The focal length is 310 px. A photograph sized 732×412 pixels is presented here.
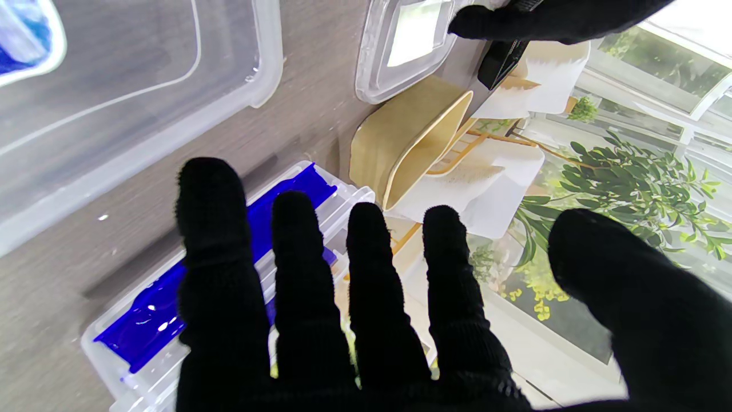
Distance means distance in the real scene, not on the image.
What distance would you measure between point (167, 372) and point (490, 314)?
442mm

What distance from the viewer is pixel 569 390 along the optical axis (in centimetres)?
42.8

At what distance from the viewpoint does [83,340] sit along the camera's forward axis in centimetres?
16.8

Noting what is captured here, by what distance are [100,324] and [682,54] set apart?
1338 millimetres

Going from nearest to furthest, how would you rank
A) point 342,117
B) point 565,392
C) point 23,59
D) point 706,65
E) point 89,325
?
point 23,59, point 89,325, point 342,117, point 565,392, point 706,65

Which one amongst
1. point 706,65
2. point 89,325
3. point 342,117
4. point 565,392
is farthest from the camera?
point 706,65

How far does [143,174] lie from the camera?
0.148 m

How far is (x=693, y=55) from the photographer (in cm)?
85.8

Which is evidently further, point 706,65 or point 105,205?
point 706,65

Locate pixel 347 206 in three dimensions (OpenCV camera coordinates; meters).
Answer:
(-0.019, 0.002, 0.230)

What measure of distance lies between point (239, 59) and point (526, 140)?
0.756m

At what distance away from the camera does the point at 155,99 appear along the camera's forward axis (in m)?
0.129

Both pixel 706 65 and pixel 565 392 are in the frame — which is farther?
pixel 706 65

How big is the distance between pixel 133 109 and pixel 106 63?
18 mm

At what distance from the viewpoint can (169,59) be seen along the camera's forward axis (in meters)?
0.125

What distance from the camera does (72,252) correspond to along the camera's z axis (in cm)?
14.2

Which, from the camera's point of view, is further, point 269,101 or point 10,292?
point 269,101

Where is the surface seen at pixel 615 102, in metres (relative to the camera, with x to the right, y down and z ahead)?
(0.697, -0.291, 0.894)

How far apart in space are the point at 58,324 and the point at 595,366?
584mm

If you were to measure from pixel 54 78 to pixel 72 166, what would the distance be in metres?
0.034

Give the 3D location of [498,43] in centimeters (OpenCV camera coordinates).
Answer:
(21.9, -27.9, 54.3)

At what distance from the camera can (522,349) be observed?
0.457 metres

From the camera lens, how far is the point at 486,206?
2.041ft
